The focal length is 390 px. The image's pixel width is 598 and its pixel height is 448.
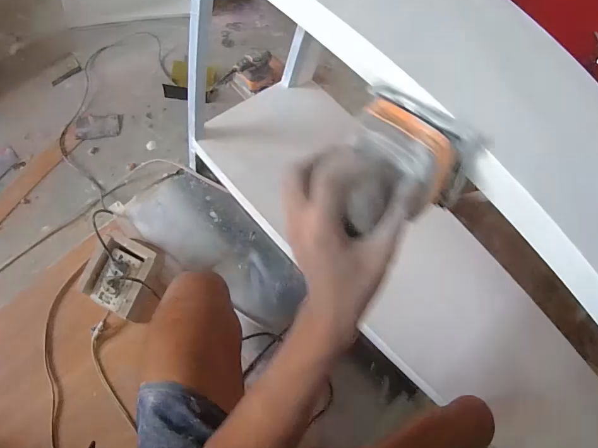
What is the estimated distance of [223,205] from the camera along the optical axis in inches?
35.27

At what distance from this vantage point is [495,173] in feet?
1.01

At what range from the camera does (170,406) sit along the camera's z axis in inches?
18.45

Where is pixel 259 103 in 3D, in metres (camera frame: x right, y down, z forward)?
(-0.094, -0.283, 0.880)

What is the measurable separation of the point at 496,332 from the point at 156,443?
76.3cm

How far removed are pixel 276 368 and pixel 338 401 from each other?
1.697 feet

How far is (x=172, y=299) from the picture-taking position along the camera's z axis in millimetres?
603

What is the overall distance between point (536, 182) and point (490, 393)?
0.71 metres

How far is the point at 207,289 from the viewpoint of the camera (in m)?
0.63

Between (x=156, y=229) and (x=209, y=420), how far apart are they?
0.50 m

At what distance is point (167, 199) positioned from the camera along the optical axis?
0.89 metres

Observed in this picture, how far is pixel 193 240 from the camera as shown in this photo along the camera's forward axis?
863 mm

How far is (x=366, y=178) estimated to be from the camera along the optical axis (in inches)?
10.75

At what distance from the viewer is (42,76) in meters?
1.03

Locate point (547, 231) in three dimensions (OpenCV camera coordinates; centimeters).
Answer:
(22.5, 1.1, 30.0)

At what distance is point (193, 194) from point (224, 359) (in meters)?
0.45

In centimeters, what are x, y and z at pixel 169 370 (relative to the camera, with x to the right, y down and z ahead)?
(-19.3, 21.9, 52.5)
